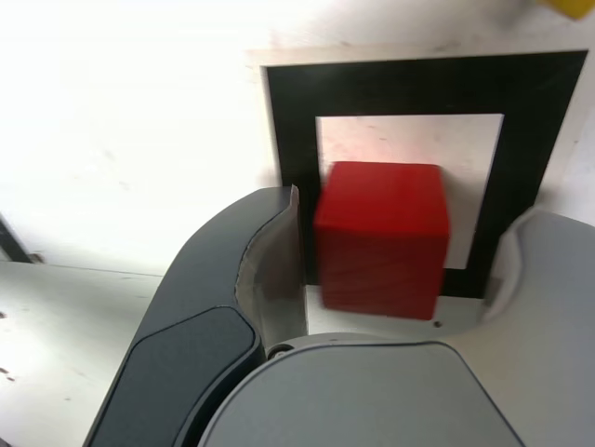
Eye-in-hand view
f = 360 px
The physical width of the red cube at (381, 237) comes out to 3.9 cm.
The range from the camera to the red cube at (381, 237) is 10.9 cm.
